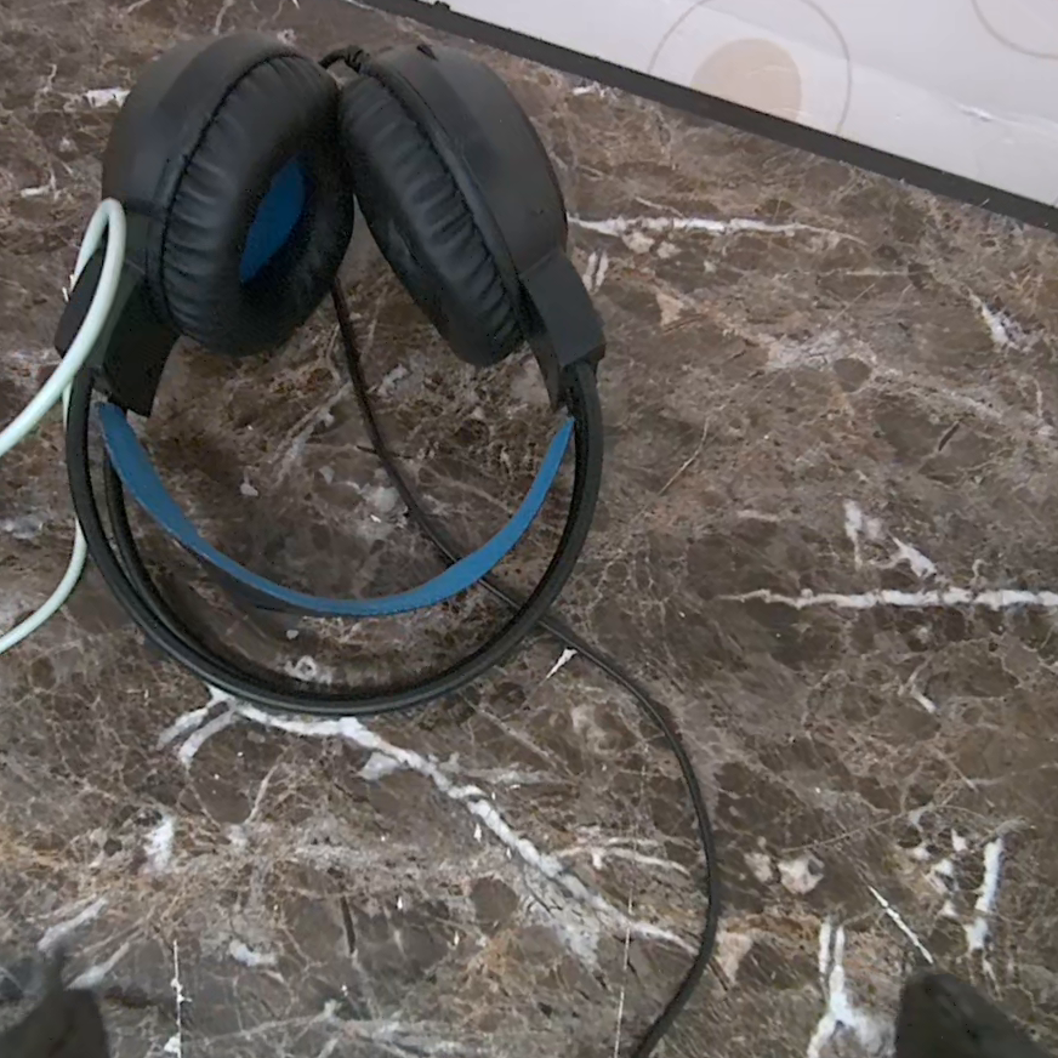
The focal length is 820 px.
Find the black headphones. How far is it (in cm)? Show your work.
Location: (255, 149)
Edges: (94, 362), (596, 392)
Span in pixels = √((596 - 94)² + (392 - 362)²) = 503 px
Actual span ≈ 16.5 cm
Distance from the camera = focal length × actual span / span in pixels = 820 × 16.5 / 503 = 26.9 cm
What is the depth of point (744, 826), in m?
0.30
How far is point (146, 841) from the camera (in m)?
0.27
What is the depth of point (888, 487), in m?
0.35
